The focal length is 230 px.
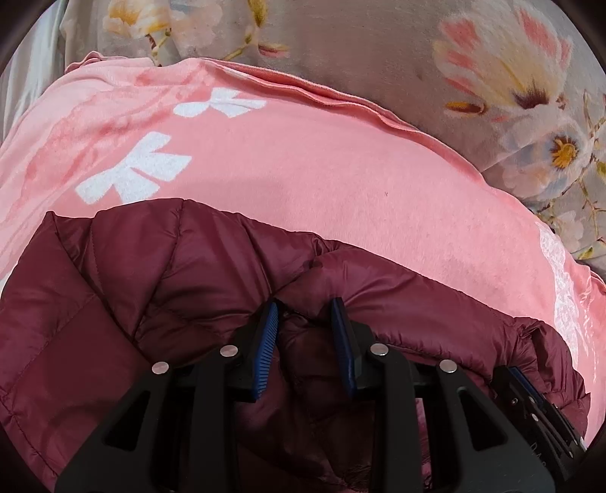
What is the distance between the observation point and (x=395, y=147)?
239mm

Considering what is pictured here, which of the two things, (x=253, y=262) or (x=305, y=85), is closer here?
(x=253, y=262)

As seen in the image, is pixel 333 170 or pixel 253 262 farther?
pixel 333 170

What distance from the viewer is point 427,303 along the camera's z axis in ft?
0.386

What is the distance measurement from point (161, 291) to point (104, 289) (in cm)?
3.4

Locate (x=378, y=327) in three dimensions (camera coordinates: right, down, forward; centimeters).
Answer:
(3.9, 4.2, 11.1)

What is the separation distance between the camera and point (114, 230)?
0.095 meters

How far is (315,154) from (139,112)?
0.225m

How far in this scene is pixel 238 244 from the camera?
0.392ft

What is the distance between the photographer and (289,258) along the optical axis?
129 mm

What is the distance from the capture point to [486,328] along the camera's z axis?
4.36 inches

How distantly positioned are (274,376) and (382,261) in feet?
0.284

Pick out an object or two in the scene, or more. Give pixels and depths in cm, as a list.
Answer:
- maroon quilted puffer jacket [152, 272]: 9.5 cm
- pink blanket [303, 171]: 18.9 cm

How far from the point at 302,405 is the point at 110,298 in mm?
105

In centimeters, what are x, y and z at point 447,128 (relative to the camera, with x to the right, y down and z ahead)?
(19.2, -15.4, 23.6)

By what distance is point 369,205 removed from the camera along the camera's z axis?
17.7cm

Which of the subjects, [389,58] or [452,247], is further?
[389,58]

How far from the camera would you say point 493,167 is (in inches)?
9.84
